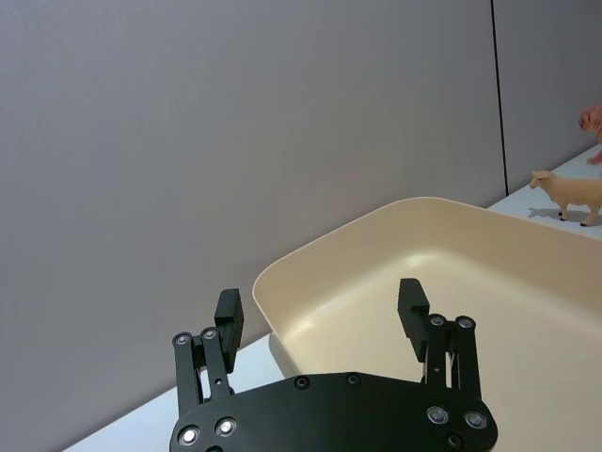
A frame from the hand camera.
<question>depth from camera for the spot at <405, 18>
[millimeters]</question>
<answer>415 mm</answer>
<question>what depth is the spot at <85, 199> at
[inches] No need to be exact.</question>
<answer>12 in</answer>
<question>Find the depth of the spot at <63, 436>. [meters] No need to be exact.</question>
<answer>0.36 m</answer>
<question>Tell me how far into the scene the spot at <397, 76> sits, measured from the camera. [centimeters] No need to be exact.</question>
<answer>43 cm</answer>
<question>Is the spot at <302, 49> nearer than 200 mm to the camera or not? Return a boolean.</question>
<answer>false</answer>
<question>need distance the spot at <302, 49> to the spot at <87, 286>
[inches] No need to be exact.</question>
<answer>12 in</answer>
